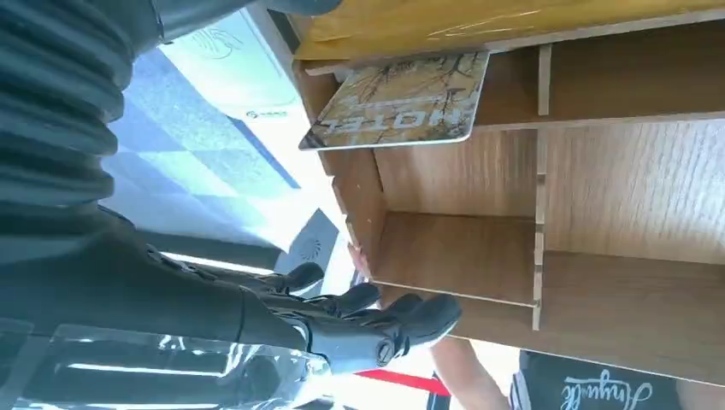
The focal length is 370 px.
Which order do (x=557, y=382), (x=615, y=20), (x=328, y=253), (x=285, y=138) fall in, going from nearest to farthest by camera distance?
(x=615, y=20) < (x=285, y=138) < (x=557, y=382) < (x=328, y=253)

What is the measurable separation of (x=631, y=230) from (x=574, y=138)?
0.212 feet

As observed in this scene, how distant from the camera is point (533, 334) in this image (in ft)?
0.679

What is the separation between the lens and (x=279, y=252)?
3405 mm

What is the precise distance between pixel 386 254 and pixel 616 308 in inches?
5.16

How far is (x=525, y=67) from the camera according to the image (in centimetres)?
15.1

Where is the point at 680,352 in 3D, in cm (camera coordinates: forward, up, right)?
(17.8, -7.0, 15.4)

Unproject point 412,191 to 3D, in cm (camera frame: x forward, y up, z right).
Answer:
(24.0, 1.0, 3.2)

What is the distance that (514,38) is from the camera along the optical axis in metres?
0.122

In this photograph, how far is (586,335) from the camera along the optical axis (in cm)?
19.7

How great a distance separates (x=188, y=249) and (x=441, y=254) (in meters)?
3.883

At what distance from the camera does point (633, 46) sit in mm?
139

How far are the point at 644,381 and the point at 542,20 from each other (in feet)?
2.982

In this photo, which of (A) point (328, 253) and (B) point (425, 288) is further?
(A) point (328, 253)

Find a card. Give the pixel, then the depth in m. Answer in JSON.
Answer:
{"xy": [398, 102], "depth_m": 0.119}

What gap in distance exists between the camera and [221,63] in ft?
0.755

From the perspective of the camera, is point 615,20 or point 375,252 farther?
point 375,252

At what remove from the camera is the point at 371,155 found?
234mm
